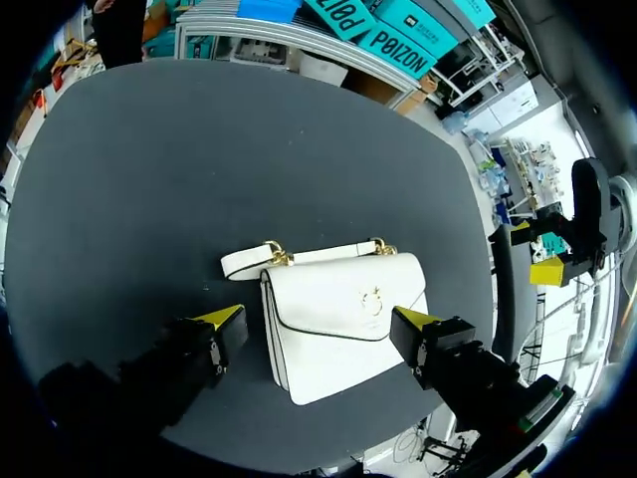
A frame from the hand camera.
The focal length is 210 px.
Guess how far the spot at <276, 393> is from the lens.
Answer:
about 7.4 in
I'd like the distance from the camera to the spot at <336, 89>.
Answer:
about 14.6 in
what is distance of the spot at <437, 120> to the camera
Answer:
about 107.9 in
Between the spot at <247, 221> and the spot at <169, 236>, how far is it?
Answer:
about 3.6 in
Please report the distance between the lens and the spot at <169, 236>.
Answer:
about 7.4 in
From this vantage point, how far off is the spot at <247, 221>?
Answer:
about 9.0 in
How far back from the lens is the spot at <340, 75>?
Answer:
about 37.0 in
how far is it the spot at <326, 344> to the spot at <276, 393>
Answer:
about 3.9 in
